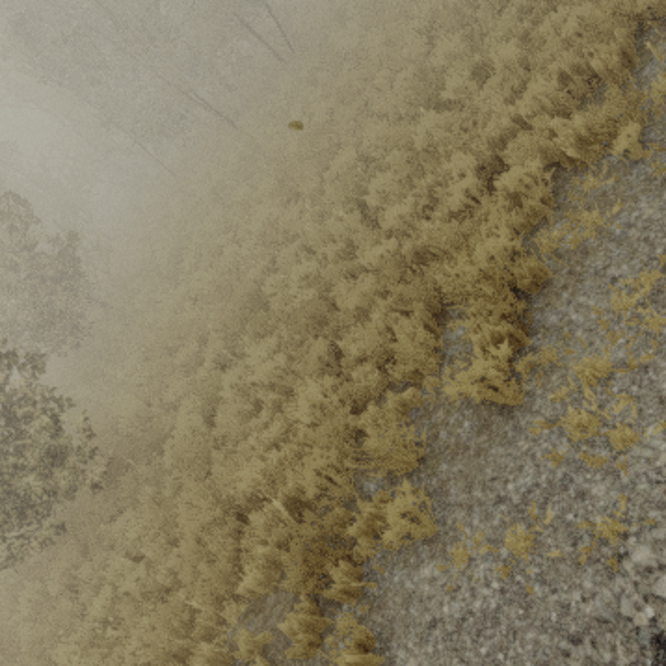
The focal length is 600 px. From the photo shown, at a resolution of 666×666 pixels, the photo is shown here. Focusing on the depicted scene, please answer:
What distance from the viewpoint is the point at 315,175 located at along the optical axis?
11.8 meters

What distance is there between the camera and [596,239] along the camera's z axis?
5201mm

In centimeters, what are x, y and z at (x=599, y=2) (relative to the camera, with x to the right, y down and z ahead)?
(308, -381, 689)

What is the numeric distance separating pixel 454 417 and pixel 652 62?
4188mm

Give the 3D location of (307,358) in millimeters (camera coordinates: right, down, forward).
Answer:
(-338, 338, 7967)

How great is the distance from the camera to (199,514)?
701 cm

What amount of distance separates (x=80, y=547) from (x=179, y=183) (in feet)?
56.4

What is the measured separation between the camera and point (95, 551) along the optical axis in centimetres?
928

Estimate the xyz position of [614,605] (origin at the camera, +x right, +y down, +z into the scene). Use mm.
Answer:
(1637, 1584, 3449)

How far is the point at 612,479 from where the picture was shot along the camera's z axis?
3.89 metres

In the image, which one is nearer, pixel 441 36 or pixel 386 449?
pixel 386 449

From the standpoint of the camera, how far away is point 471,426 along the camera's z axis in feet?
16.7

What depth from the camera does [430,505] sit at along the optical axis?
4.73m

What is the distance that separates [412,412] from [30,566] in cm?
950

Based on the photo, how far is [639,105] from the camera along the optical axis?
533 cm

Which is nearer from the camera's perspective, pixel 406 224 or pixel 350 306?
pixel 350 306

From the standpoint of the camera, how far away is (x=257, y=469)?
21.8ft

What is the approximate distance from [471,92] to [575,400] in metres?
5.89

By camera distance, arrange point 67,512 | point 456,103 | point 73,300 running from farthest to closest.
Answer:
point 73,300, point 67,512, point 456,103

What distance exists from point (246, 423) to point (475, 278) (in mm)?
4233

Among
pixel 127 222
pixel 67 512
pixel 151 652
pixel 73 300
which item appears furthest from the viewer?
pixel 127 222

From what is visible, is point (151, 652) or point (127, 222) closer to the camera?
point (151, 652)

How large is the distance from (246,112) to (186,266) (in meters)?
8.26
